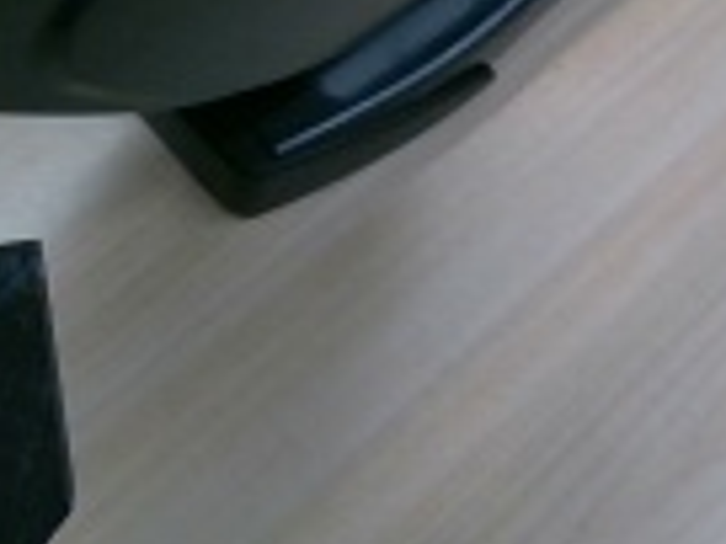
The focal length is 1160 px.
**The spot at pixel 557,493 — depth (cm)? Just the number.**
18.1

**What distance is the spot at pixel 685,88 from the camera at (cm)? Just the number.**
20.7

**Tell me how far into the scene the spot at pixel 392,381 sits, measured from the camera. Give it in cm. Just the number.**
18.6

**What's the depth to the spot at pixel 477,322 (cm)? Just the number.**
19.0

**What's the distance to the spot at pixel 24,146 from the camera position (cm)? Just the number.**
19.8

